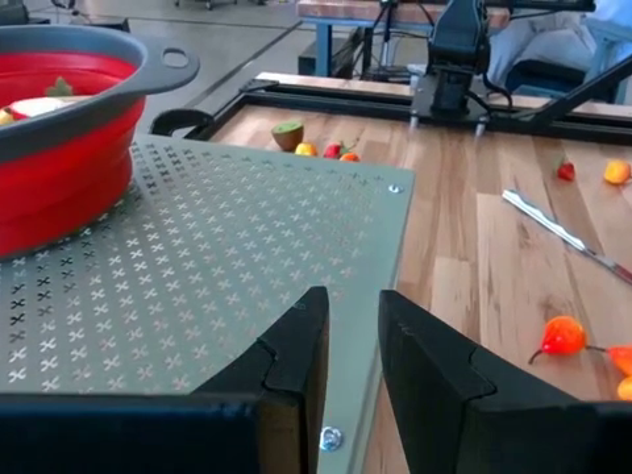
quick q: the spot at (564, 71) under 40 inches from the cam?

No

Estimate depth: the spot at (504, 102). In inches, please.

About 29.8 inches from the camera.

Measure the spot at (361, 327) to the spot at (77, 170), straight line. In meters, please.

It's about 0.153 meters.

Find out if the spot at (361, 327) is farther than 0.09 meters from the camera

Yes

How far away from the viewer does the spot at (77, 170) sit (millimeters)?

Close to 202 millimeters.

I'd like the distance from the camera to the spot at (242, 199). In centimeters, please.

Roughly 26.9 centimeters.

